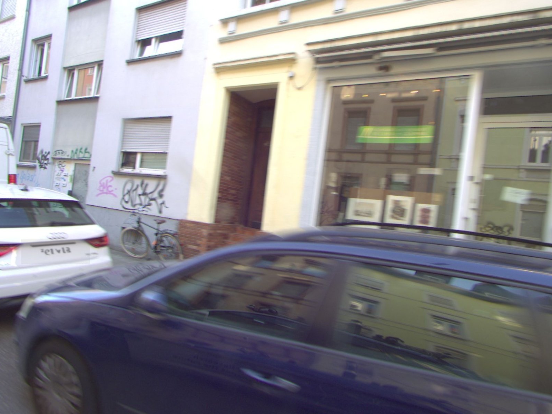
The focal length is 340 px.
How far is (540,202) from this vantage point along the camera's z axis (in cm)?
881

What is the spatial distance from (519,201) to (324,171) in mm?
2990

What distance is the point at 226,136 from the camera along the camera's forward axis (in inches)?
273

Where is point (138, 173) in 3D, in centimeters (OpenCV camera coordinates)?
(-333, -78, 811)

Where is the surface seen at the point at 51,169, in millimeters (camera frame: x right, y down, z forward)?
(-6692, -1069, 9935)

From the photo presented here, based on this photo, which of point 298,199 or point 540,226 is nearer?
point 298,199

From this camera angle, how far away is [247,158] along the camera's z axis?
7.65m

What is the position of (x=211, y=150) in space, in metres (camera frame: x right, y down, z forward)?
(-1.31, -1.09, 6.84)

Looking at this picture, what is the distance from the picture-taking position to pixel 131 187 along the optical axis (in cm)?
793

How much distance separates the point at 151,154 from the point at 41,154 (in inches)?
184

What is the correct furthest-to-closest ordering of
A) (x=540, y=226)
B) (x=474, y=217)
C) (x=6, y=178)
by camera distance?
(x=540, y=226) → (x=6, y=178) → (x=474, y=217)

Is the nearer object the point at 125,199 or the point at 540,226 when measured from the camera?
the point at 125,199

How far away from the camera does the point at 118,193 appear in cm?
818

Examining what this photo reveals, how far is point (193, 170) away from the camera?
23.2ft

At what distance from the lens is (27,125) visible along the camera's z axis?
10.7m

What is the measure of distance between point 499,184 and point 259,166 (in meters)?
6.25

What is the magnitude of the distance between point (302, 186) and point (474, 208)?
8.96 feet

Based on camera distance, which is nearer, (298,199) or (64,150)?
(298,199)

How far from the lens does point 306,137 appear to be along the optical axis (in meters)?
5.89

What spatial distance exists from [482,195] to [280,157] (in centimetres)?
324

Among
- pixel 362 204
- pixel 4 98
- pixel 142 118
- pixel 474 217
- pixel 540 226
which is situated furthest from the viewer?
pixel 4 98

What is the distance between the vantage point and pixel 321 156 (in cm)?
584

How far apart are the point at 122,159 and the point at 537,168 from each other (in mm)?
10350
